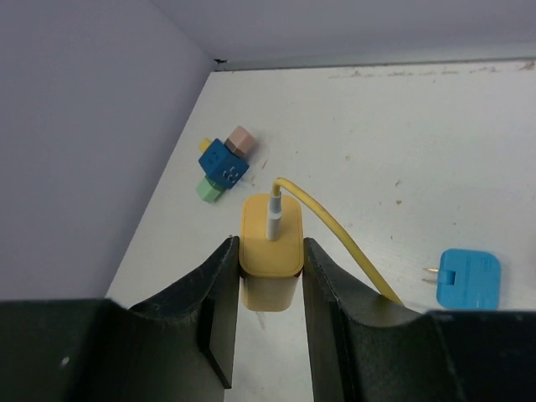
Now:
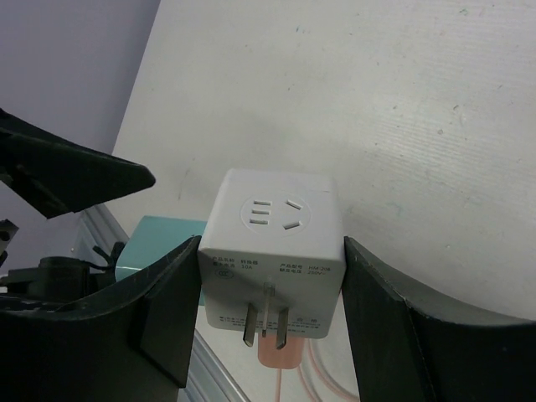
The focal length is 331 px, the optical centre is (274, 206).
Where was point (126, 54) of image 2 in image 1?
[124, 224]
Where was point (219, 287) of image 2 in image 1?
moved
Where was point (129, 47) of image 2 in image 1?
[127, 220]
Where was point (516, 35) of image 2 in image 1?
hidden
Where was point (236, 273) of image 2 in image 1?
moved
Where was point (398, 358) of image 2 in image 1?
on the gripper
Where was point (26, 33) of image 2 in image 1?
[55, 220]
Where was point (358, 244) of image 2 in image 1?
on the gripper
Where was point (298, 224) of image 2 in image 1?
out of view
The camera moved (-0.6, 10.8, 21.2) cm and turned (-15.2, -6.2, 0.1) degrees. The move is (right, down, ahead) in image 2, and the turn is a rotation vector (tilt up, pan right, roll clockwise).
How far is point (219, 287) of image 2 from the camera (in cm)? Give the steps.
Match in image 1: it moved, so can't triangulate
Estimated depth ≈ 14.0 cm
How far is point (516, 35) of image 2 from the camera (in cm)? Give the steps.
Match in image 1: hidden, so can't triangulate
Estimated depth ≈ 20.8 cm
